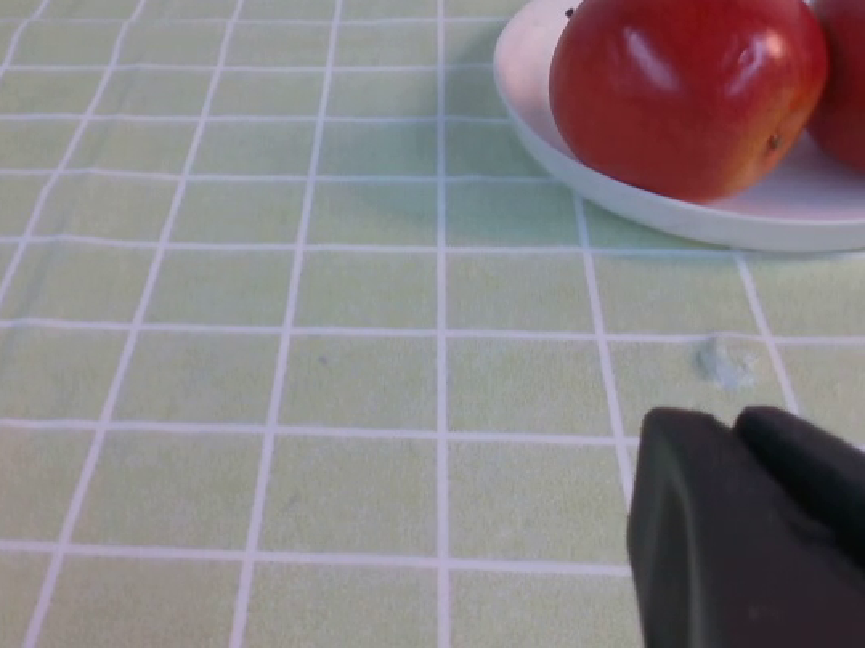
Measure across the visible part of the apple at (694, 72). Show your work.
Actual size ≈ 8.0 cm
Edge pixels: (568, 18), (805, 119)
Size in pixels = √((805 − 568)² + (119 − 18)²) = 258 px
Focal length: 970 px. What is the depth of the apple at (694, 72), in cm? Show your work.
Distance from the camera = focal length × actual size / size in pixels = 970 × 8.0 / 258 = 30.1 cm
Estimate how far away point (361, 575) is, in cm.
23.8
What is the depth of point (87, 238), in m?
0.341
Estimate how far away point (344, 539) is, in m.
0.245
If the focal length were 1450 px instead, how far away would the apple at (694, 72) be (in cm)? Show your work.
Distance from the camera = focal length × actual size / size in pixels = 1450 × 8.0 / 258 = 45.0 cm
